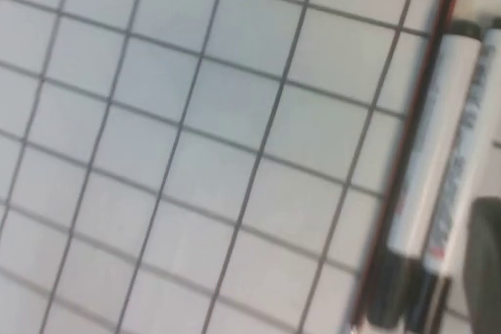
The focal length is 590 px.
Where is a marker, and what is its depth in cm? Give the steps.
Position in the image: (488, 90)
Endpoints: (446, 172), (479, 181)
Apparent span = sqrt((479 - 446)^2 + (181 - 172)^2) = 34 px
Actual span ≈ 1.4 cm
Depth = focal length * actual span / apparent span = 590 * 1.4 / 34 = 24.3 cm
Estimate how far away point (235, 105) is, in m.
0.309
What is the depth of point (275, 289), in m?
0.298
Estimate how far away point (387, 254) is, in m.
0.271
